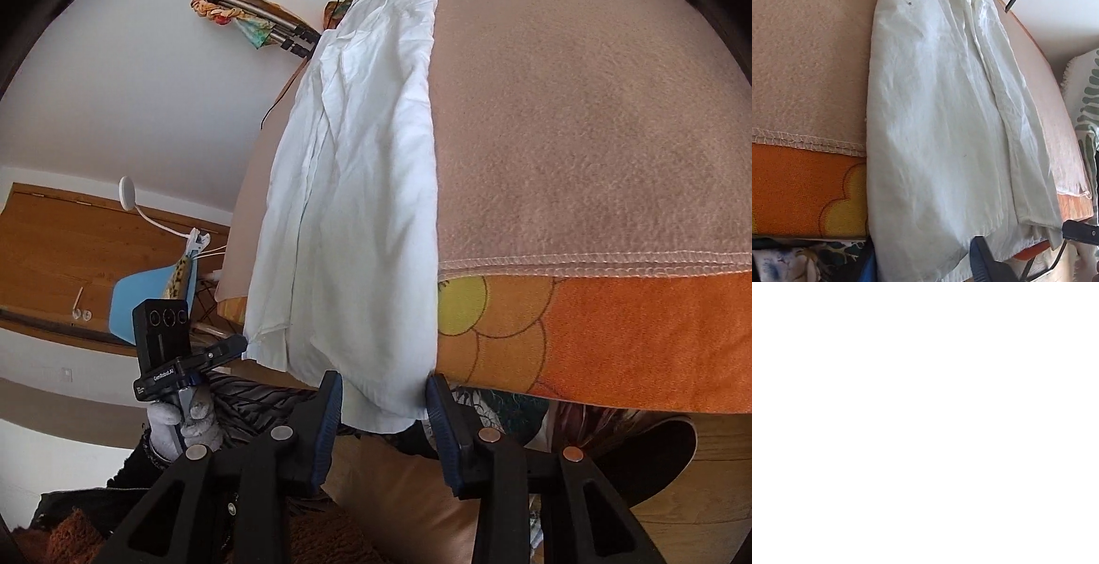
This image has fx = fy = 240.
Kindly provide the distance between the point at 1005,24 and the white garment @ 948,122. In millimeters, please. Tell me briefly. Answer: ~425 millimetres
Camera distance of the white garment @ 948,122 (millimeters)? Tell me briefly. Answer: About 156 millimetres from the camera.
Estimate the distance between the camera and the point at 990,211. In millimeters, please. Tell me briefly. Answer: Approximately 154 millimetres.
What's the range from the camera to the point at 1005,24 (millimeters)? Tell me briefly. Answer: Estimated at 467 millimetres.
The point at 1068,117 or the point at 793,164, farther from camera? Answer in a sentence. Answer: The point at 1068,117 lies farther out.
